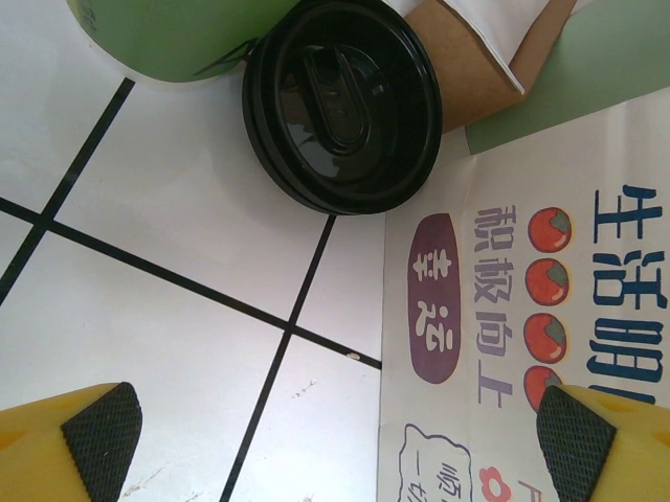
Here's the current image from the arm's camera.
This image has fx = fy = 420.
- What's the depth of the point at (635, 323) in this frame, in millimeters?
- ~118 mm
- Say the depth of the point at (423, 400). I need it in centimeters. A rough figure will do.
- ~18 cm
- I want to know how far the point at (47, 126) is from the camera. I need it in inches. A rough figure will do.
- ~6 in
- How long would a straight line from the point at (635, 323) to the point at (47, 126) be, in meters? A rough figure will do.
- ~0.20 m
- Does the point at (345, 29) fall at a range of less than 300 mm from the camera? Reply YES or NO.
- YES
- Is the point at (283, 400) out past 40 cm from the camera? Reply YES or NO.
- NO
